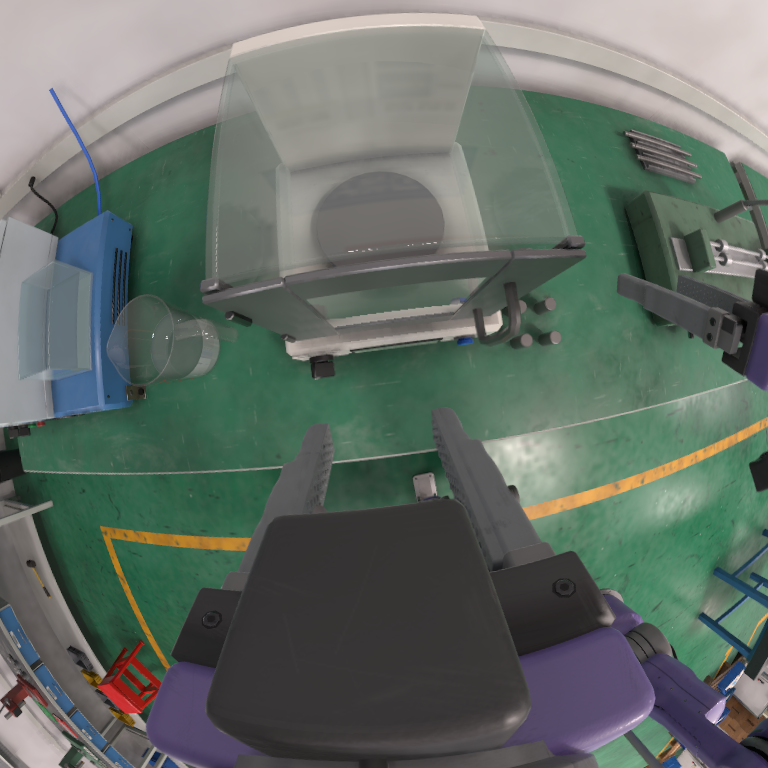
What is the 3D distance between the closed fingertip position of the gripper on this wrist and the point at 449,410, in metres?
0.036

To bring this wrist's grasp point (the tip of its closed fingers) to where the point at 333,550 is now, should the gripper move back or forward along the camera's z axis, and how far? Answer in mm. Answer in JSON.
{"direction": "back", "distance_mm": 127}

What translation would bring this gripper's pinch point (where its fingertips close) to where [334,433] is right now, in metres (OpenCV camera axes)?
(-0.073, 0.050, 0.324)

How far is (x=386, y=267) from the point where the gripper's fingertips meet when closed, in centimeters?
8.9

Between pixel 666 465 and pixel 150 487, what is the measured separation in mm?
2681

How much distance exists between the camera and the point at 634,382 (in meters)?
0.481

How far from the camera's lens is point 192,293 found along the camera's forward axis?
0.491 metres

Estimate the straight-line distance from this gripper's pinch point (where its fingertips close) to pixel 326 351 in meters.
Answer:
0.262

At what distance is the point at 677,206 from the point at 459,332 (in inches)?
21.22

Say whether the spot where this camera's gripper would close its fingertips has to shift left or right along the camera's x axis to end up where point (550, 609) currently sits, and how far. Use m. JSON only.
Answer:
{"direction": "right", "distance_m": 0.030}

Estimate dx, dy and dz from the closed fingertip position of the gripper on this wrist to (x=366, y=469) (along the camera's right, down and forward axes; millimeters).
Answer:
(-70, 321, 1149)

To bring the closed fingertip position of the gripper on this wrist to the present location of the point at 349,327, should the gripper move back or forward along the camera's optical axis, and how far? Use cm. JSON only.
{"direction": "forward", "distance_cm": 19.4}

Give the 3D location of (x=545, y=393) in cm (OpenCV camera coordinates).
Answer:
(25.5, 1.5, 48.5)

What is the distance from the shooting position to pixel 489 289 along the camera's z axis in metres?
0.252

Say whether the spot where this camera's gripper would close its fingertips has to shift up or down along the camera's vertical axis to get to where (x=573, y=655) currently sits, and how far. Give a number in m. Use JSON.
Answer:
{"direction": "down", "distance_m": 0.018}

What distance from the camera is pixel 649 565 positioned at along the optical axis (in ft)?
4.274

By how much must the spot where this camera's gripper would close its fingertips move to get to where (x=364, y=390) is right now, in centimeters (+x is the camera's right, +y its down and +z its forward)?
(-2.8, -1.4, 32.2)

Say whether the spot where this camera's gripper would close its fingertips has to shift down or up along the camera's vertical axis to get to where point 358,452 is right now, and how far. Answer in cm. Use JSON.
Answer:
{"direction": "down", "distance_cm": 7.9}

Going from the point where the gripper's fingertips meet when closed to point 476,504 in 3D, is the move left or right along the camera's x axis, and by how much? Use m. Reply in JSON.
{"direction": "right", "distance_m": 0.028}

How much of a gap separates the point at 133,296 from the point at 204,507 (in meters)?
1.179
